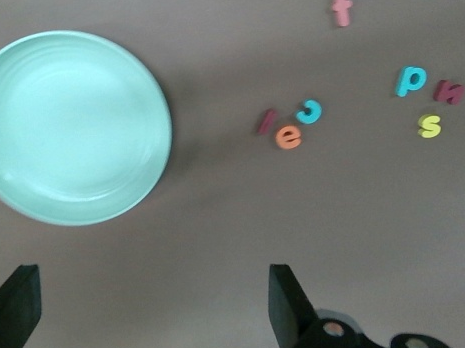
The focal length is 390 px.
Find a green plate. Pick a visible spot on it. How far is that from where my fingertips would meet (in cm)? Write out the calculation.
Where the fingertips would meet: at (155, 272), depth ≈ 16.4 cm
Green plate: at (67, 116), depth ≈ 39.0 cm
Forward = object depth - fingertip depth = 39.0 - 16.4 = 22.6 cm
Right of the fingertips ≈ -10.3 cm
Down from the fingertips ≈ -7.2 cm
Distance = √(forward² + right² + down²) = √(22.6² + (-10.3)² + (-7.2)²) = 25.9 cm
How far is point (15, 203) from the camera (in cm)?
39.2
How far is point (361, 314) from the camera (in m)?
0.483
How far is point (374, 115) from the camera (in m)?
0.409
